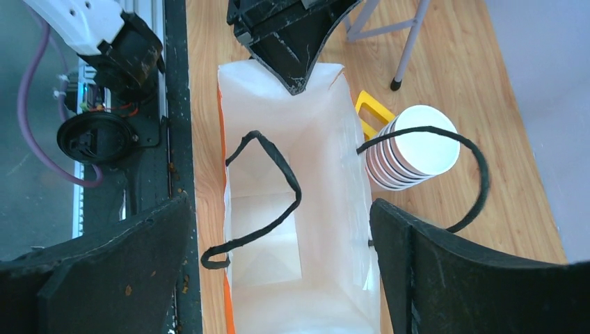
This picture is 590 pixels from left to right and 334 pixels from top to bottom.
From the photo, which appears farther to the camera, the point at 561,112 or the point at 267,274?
the point at 561,112

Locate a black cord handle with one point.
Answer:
[287,171]

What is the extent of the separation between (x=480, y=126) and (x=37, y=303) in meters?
0.738

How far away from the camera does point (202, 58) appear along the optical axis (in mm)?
529

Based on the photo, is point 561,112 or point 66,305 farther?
point 561,112

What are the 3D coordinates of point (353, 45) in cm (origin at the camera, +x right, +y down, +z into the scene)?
(12.7, -24.5, 61.0)

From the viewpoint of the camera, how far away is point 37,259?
70 mm

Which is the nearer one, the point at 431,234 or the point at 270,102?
the point at 431,234

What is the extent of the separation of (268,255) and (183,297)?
0.448 feet

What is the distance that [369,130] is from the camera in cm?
55.1

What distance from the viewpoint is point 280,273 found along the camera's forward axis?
0.467m

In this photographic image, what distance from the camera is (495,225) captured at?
0.578m

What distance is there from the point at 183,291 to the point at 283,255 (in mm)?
157

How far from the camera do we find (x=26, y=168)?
42.2cm

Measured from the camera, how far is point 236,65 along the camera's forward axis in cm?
26.0

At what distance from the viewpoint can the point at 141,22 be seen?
36.4 centimetres

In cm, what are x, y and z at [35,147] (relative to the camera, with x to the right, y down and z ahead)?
(-27.7, -2.0, 31.9)

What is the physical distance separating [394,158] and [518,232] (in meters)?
0.420
